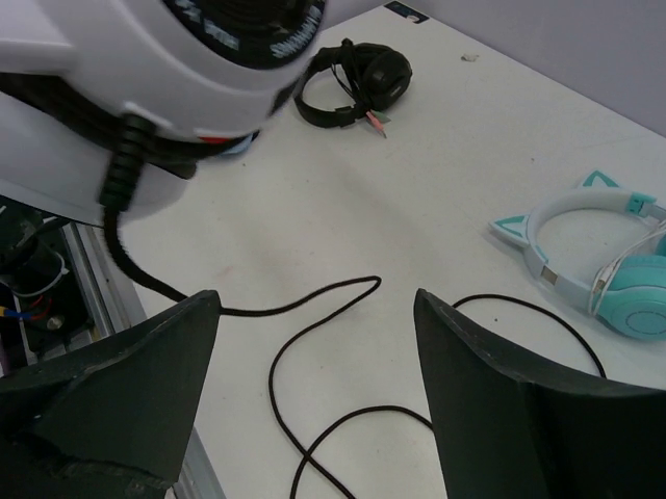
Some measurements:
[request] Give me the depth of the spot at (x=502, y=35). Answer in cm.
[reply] About 69.4 centimetres.
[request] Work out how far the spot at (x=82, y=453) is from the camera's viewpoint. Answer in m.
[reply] Depth: 0.069 metres.
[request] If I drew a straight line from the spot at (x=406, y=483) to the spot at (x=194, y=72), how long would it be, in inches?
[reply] Best guess: 14.3 inches.
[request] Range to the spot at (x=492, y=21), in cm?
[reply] Approximately 69.4 centimetres.
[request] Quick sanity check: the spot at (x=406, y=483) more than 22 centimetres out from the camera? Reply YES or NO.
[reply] YES
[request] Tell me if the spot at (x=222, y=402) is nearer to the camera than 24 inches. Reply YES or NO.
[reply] YES
